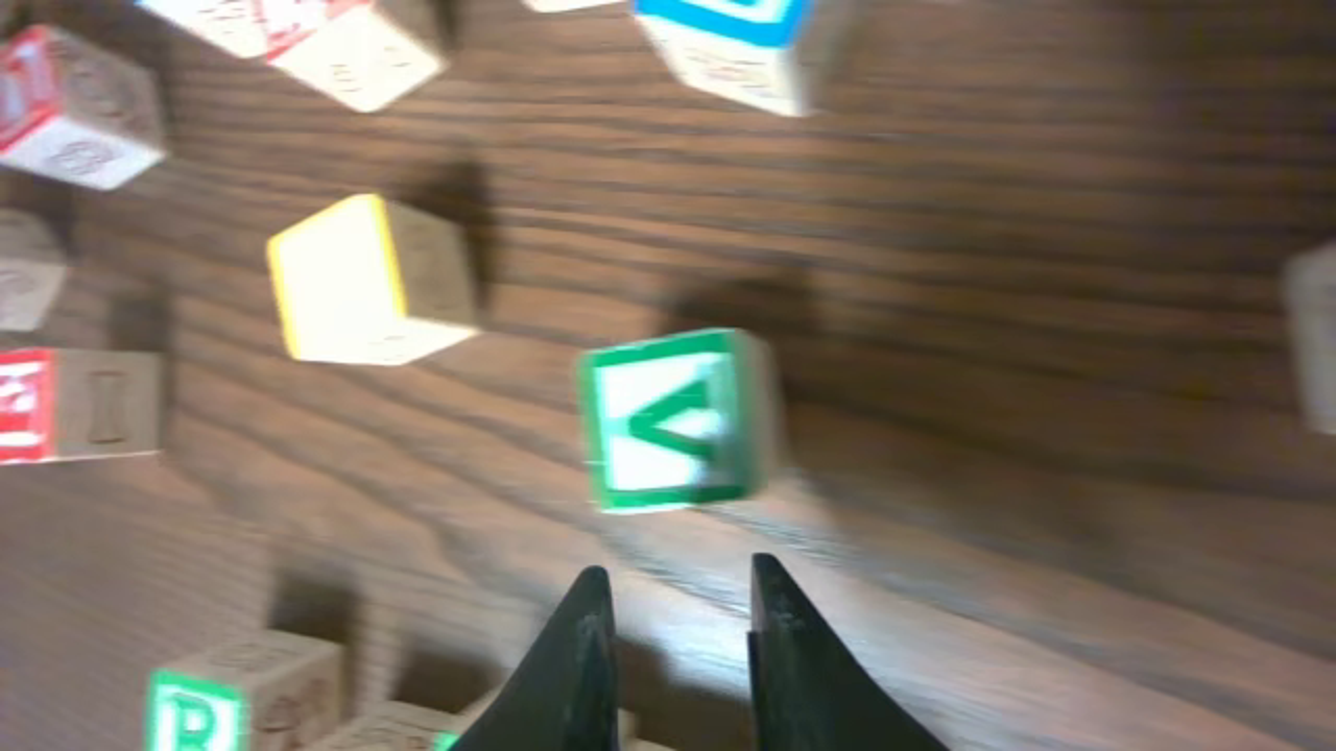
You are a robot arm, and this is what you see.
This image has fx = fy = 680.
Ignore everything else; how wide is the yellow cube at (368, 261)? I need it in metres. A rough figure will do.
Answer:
0.04
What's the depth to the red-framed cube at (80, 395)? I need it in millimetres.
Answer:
183
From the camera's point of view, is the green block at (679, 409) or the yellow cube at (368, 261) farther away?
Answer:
yellow cube
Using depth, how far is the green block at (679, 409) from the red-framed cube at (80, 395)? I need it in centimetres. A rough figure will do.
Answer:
17
